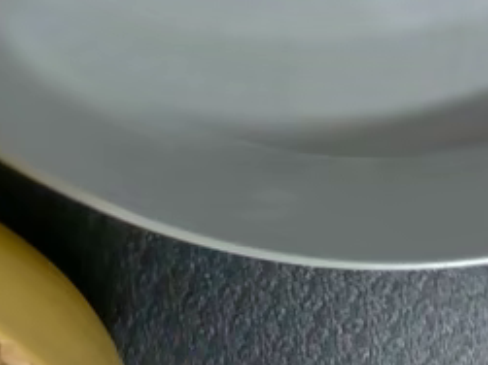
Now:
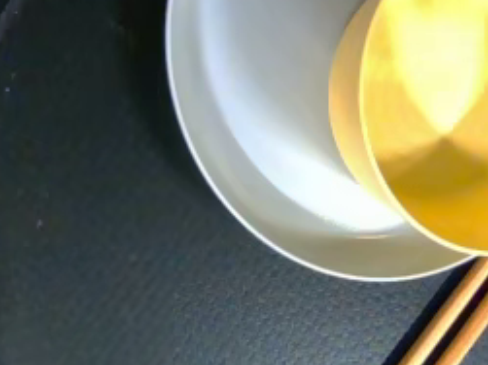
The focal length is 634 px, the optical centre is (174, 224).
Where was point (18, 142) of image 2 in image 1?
out of view
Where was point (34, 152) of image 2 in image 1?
out of view
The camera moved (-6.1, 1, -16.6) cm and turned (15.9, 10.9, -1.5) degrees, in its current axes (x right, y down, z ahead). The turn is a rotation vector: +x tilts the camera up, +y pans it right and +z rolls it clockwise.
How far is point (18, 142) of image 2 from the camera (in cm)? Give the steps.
In image 1: out of view, so can't triangulate
Depth by eye ~ 23.4 cm
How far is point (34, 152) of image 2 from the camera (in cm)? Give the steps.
In image 1: out of view, so can't triangulate
Depth by eye ~ 23.6 cm
